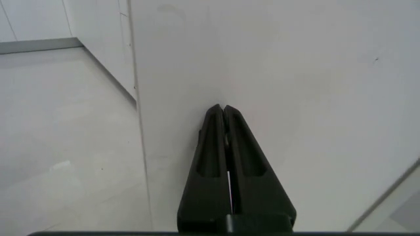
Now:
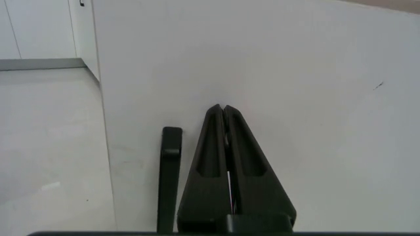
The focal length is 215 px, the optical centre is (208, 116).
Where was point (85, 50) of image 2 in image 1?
[81, 29]
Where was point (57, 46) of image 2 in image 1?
[51, 26]
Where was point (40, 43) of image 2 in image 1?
[34, 24]
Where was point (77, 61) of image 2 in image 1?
[73, 40]
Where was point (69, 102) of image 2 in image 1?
[71, 82]
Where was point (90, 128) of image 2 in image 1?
[96, 106]
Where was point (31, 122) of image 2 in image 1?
[39, 103]
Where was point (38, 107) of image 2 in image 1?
[42, 89]
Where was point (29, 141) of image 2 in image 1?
[41, 120]
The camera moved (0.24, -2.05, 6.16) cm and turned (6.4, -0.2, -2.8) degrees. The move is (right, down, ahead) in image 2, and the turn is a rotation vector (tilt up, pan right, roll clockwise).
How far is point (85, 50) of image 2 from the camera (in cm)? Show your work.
Same point in image 1: (81, 29)
Lens distortion: small
Corrected for the turn = (81, 29) rotated by (-6.4, 0.2, 2.8) degrees = (91, 50)
Parallax in x = 91 − 85 = 6 px, too small to triangulate
Estimated depth ≈ 167.4 cm
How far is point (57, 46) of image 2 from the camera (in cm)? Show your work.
Same point in image 1: (51, 26)
Lens distortion: small
Corrected for the turn = (51, 26) rotated by (-6.4, 0.2, 2.8) degrees = (62, 46)
Parallax in x = 62 − 57 = 5 px, too small to triangulate
Estimated depth ≈ 169.7 cm
